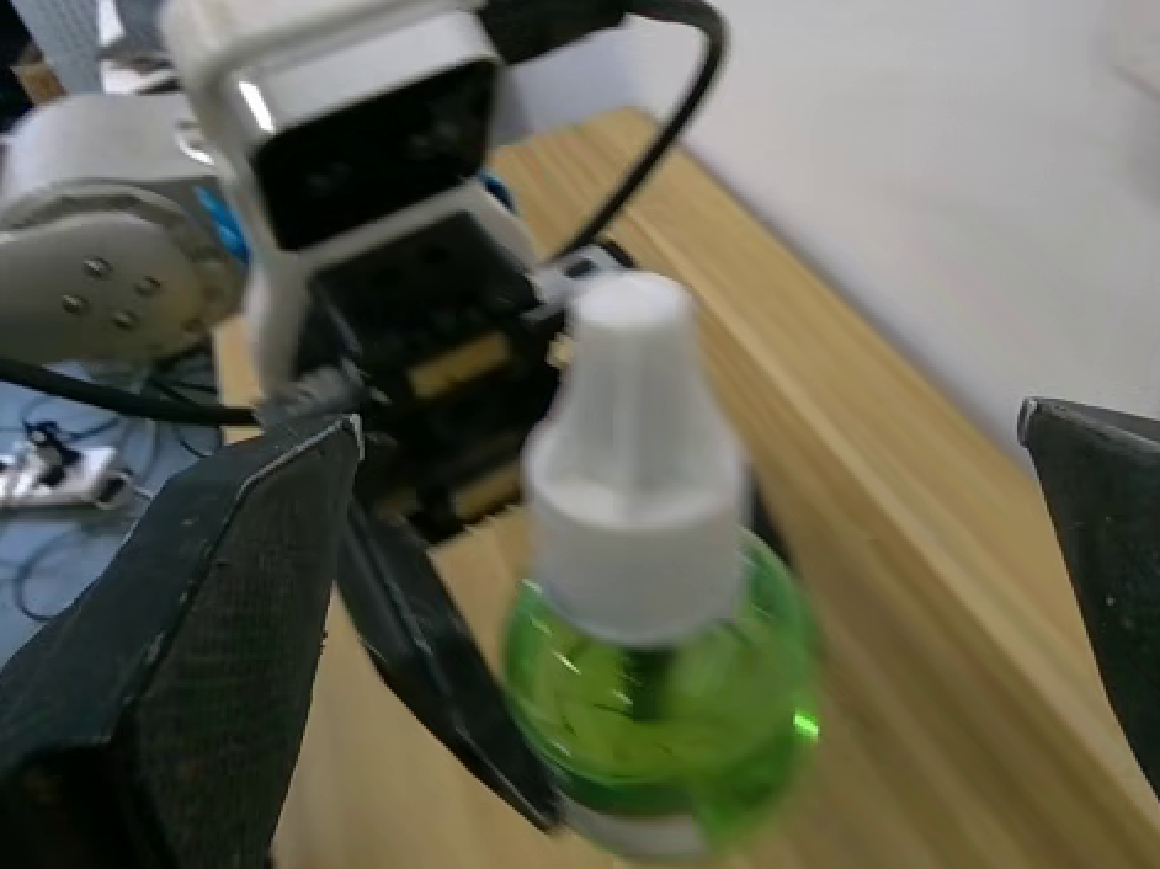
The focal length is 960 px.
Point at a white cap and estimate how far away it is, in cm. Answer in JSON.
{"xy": [639, 488], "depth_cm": 10.2}
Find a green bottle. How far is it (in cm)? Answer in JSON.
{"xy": [658, 643], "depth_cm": 11.5}
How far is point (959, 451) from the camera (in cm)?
36.9
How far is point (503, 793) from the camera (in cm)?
13.7
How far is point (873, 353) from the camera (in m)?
0.419
